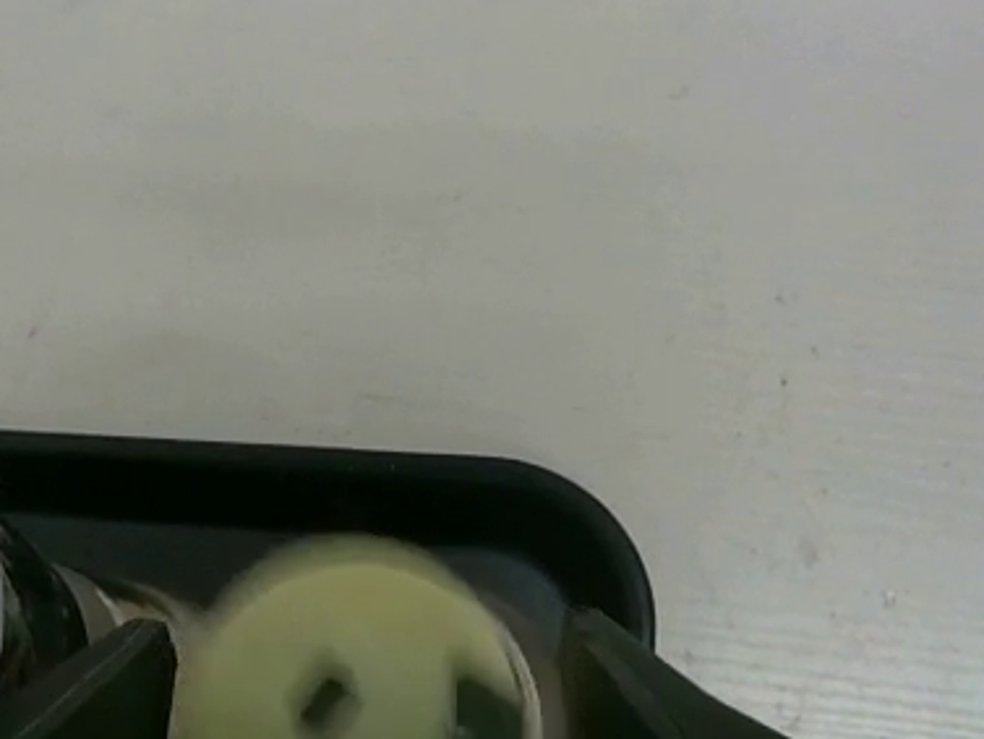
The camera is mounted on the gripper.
How big is the gap between the gripper tips and the yellow-green-capped bottle at x=340, y=722? Say it as you would aloud.
Sixteen millimetres.

